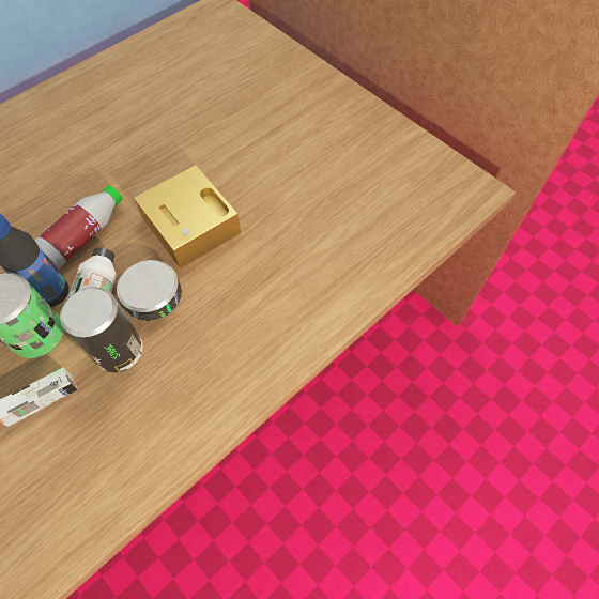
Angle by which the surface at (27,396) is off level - 1°
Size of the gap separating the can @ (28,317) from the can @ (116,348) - 2.0 inches
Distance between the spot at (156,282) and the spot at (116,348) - 4.8 inches
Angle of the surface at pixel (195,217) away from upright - 90°
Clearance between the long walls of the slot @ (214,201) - 0.9 inches
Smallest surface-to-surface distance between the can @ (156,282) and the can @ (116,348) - 0.7 inches
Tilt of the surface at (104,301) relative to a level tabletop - 1°
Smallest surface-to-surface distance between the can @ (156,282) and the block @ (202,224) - 0.6 inches
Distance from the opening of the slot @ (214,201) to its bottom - 0.7 inches
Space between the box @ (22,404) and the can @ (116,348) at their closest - 1.4 inches
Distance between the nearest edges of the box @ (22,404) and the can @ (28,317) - 1.8 inches
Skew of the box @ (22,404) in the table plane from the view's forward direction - 59°
